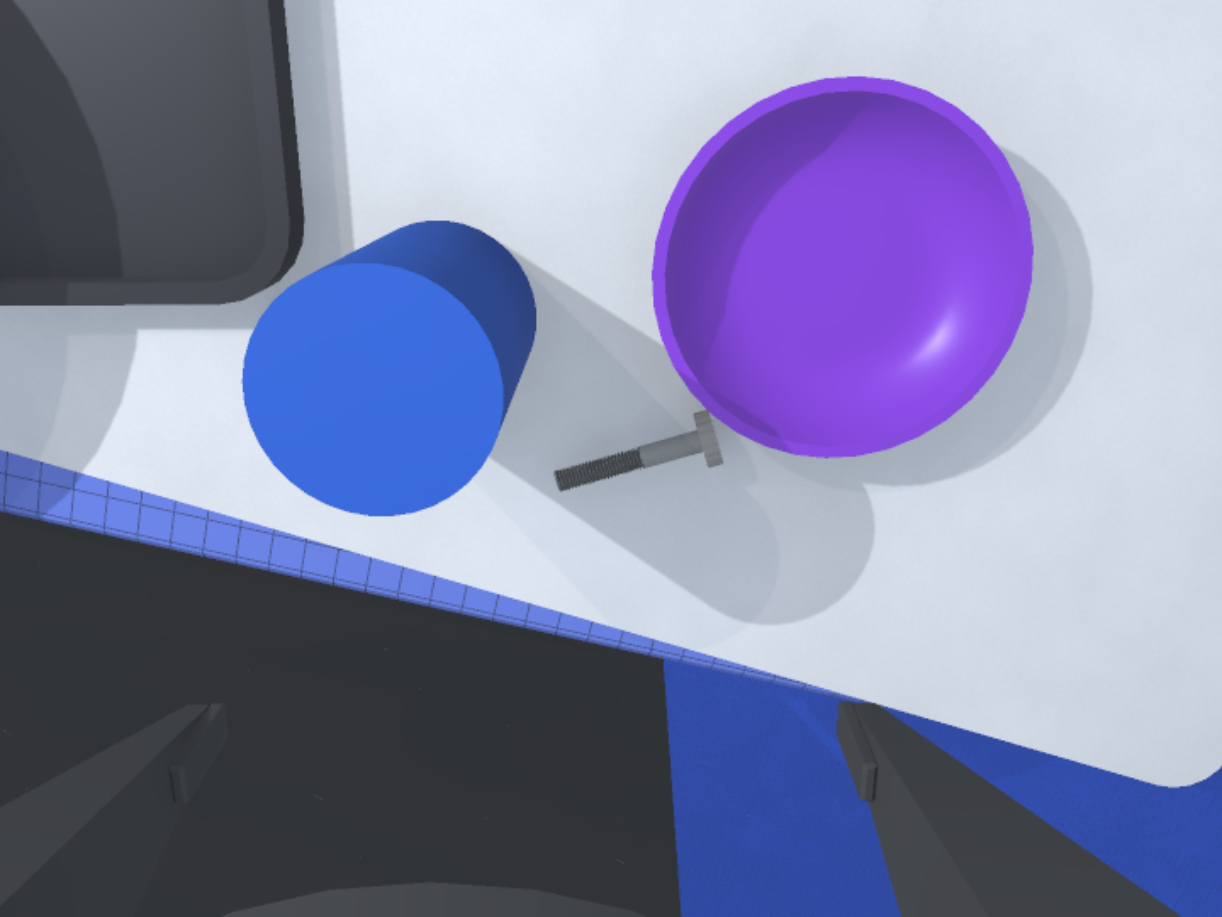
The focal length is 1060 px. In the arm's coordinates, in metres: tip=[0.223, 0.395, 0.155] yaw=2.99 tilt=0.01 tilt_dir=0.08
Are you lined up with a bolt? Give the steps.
Bolt: at (647, 455)
Spot straight below the gripper: (579, 409)
Offset right in the picture ≈ 0.017 m
Offset up in the picture ≈ -0.010 m
Picture right, in the arm's axes = (cos(yaw), sin(yaw)) = (cos(2.99), sin(2.99)) = (-0.989, 0.151)
Picture up, in the arm's axes = (-sin(yaw), cos(yaw)) = (-0.151, -0.989)
Move = offset right * picture right + offset up * picture up = 0.017 * (-0.989, 0.151) + (-0.010) * (-0.151, -0.989) = (-0.015, 0.012) m
Target = tip + move = (0.223, 0.395) + (-0.015, 0.012) = (0.208, 0.407) m
Distance to move = sqrt((-0.015)^2 + 0.012^2) = 0.019 m
Lined up (within 0.02 m)? 0.019 < 0.02, so yes
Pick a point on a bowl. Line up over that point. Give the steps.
Bowl: at (842, 267)
Spot straight below the gripper: (579, 409)
Offset right in the picture ≈ 0.064 m
Offset up in the picture ≈ 0.036 m
Picture right, in the arm's axes = (cos(yaw), sin(yaw)) = (cos(2.99), sin(2.99)) = (-0.989, 0.151)
Picture up, in the arm's axes = (-sin(yaw), cos(yaw)) = (-0.151, -0.989)
Move = offset right * picture right + offset up * picture up = 0.064 * (-0.989, 0.151) + 0.036 * (-0.151, -0.989) = (-0.069, -0.026) m
Target = tip + move = (0.223, 0.395) + (-0.069, -0.026) = (0.154, 0.369) m
Distance to move = sqrt((-0.069)^2 + (-0.026)^2) = 0.074 m
Already lined up (within 0.02 m)? 0.074 >= 0.02, so no
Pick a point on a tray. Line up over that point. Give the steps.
Tray: at (146, 151)
Spot straight below the gripper: (579, 409)
Offset right in the picture ≈ -0.103 m
Offset up in the picture ≈ 0.064 m
Picture right, in the arm's axes = (cos(yaw), sin(yaw)) = (cos(2.99), sin(2.99)) = (-0.989, 0.151)
Picture up, in the arm's axes = (-sin(yaw), cos(yaw)) = (-0.151, -0.989)
Move = offset right * picture right + offset up * picture up = -0.103 * (-0.989, 0.151) + 0.064 * (-0.151, -0.989) = (0.092, -0.079) m
Target = tip + move = (0.223, 0.395) + (0.092, -0.079) = (0.315, 0.316) m
Distance to move = sqrt(0.092^2 + (-0.079)^2) = 0.121 m
Already lined up (within 0.02 m)? 0.121 >= 0.02, so no
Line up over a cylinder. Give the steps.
Cylinder: at (391, 369)
Spot straight below the gripper: (579, 409)
Offset right in the picture ≈ -0.031 m
Offset up in the picture ≈ 0.029 m
Picture right, in the arm's axes = (cos(yaw), sin(yaw)) = (cos(2.99), sin(2.99)) = (-0.989, 0.151)
Picture up, in the arm's axes = (-sin(yaw), cos(yaw)) = (-0.151, -0.989)
Move = offset right * picture right + offset up * picture up = -0.031 * (-0.989, 0.151) + 0.029 * (-0.151, -0.989) = (0.026, -0.033) m
Target = tip + move = (0.223, 0.395) + (0.026, -0.033) = (0.249, 0.362) m
Distance to move = sqrt(0.026^2 + (-0.033)^2) = 0.042 m
Already lined up (within 0.02 m)? 0.042 >= 0.02, so no
